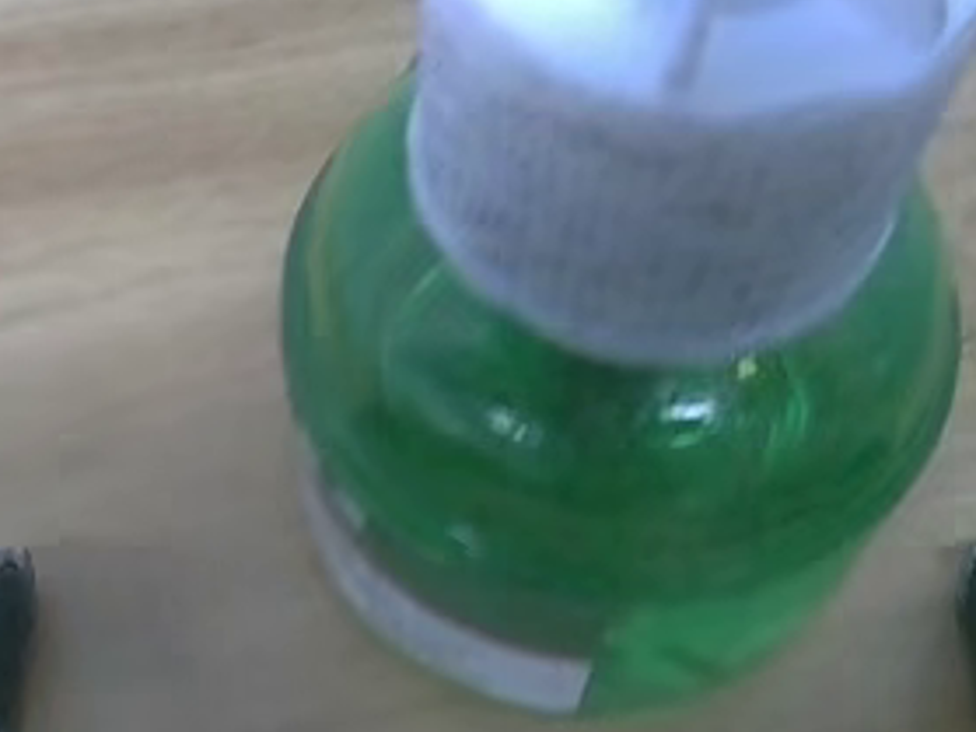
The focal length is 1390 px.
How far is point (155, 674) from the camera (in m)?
0.100
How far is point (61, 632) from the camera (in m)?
0.101
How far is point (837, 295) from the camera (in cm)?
6.7
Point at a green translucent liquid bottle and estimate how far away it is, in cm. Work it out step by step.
Pixel: (578, 534)
Edges: (284, 356), (907, 487)
Size in the image = √((907 - 284)² + (487 - 356)²) = 637 px
Real size ≈ 3.9 cm
Depth = focal length × real size / size in the image = 1390 × 3.9 / 637 = 8.5 cm
